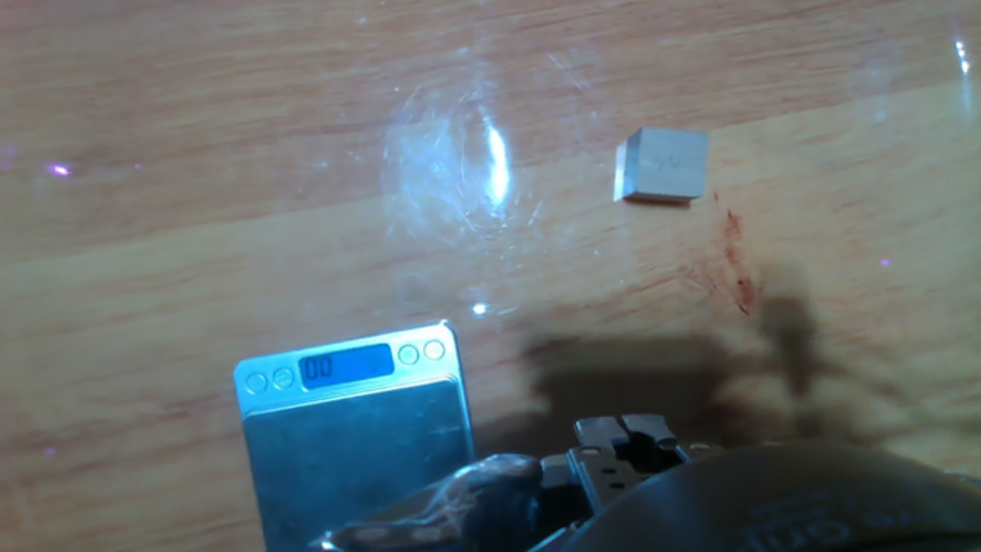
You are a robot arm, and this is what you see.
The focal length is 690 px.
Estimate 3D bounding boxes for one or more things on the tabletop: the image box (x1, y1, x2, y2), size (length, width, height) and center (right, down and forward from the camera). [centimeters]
- gray metal block: [615, 127, 708, 202]; [3.5, 3.1, 3.0]; [7.8, -5.0, 32.3] cm

